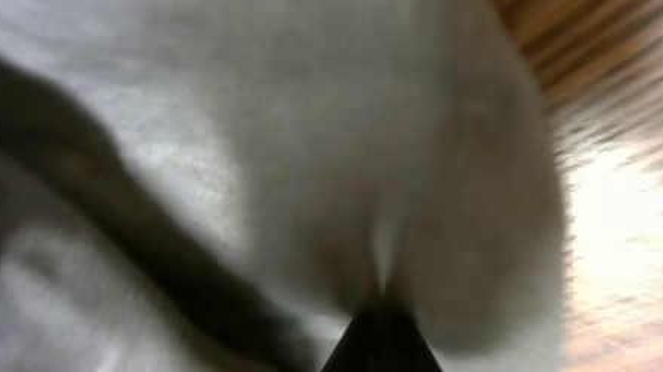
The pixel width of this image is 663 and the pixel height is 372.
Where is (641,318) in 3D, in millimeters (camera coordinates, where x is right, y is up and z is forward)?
(55, -24, 82)

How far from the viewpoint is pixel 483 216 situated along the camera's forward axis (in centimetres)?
8.2

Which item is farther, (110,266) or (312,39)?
(110,266)

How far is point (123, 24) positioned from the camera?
7.4 centimetres

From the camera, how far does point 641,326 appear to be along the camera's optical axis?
84 millimetres

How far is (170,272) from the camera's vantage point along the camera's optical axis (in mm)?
108

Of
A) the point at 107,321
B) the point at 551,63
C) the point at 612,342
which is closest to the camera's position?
the point at 551,63

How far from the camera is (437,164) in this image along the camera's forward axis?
77 millimetres

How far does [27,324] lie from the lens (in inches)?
4.55

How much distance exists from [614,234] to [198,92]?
0.228ft

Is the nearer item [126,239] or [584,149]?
[584,149]

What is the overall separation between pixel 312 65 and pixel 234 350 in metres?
0.077

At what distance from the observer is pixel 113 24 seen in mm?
74

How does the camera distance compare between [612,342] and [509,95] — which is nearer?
[509,95]

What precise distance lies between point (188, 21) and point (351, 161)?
3.2cm

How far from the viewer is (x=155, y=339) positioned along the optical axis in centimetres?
11.5

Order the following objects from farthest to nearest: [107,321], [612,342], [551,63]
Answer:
[107,321] → [612,342] → [551,63]

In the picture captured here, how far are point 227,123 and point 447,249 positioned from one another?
44mm

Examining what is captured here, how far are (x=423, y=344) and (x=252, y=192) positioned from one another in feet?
0.129

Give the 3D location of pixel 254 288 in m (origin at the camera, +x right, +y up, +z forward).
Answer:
(-0.016, -0.022, 0.106)

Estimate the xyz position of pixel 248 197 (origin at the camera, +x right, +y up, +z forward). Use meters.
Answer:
(-0.015, -0.002, 0.091)

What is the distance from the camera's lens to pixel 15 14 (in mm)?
76
